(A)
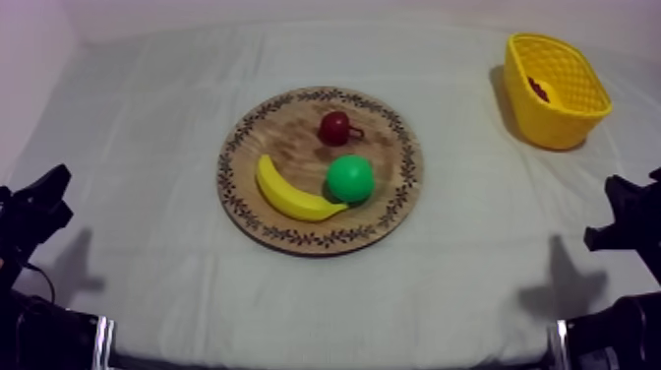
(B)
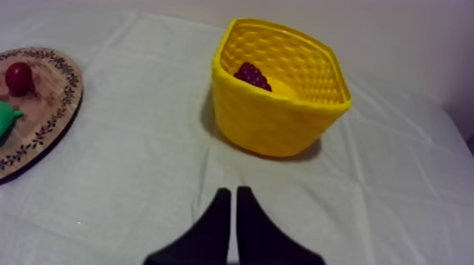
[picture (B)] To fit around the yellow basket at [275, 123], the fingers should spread 15.9 centimeters.
